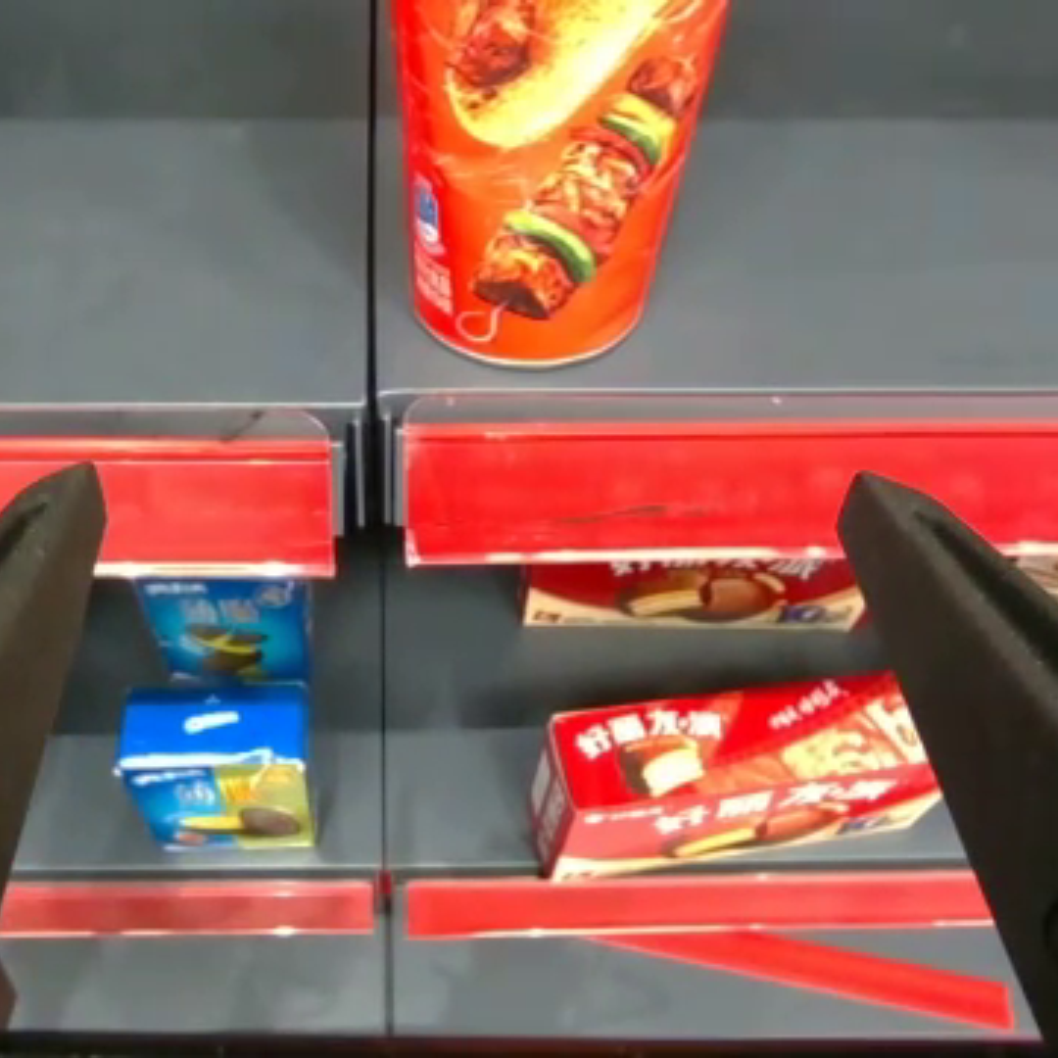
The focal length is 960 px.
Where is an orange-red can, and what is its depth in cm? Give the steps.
Position in the image: (548, 177)
Endpoints: (409, 183), (677, 183)
Span in the image = 677 - 409 = 268 px
True span ~ 6.4 cm
Distance = focal length * true span / span in the image = 960 * 6.4 / 268 = 22.9 cm
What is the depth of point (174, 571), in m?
0.26
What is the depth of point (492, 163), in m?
0.21
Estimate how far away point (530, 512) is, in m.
0.26
